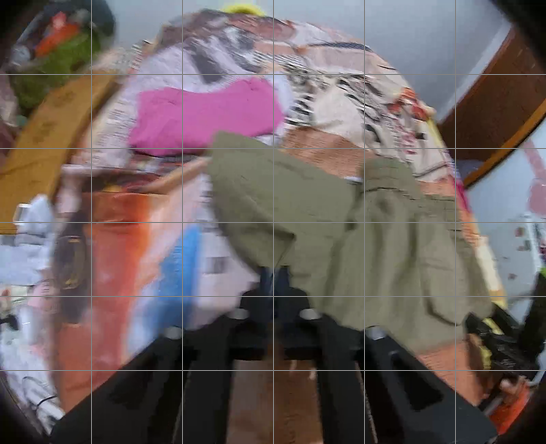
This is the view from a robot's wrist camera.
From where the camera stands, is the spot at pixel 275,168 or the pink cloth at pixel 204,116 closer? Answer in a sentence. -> The spot at pixel 275,168 is closer to the camera.
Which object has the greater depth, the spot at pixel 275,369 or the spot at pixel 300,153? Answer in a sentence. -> I'd go with the spot at pixel 300,153.
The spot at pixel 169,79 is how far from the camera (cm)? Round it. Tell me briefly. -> Maybe 33cm.
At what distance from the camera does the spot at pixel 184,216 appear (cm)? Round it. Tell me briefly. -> Somewhere near 22cm.
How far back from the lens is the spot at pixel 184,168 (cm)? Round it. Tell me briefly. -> Somewhere near 24cm.
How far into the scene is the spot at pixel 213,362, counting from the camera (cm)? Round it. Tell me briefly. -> Around 5cm.
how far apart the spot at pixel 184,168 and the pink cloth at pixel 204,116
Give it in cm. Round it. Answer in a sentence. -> It's about 12cm.
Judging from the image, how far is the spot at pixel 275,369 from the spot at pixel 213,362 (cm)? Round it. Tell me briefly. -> 8cm or so.
